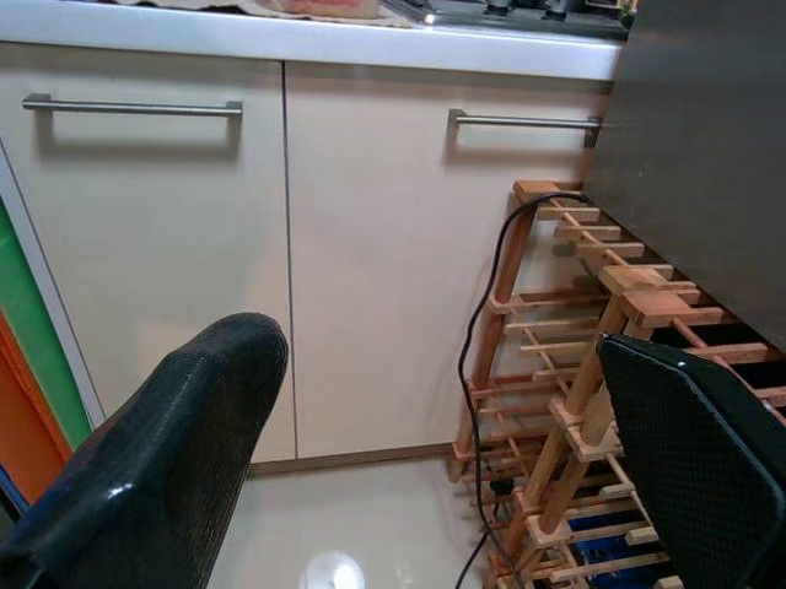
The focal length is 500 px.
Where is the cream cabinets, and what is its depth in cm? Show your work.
Pixel: (160, 244)
Opposite edges: (36, 229), (285, 221)
Apparent span = √((285 − 36)² + (229 − 221)²) = 249 px
Actual span ≈ 28.2 cm
Depth = focal length × actual span / apparent span = 500 × 28.2 / 249 = 56.6 cm
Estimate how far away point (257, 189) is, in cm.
59.3
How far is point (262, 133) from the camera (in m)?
0.556
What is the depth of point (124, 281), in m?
0.635
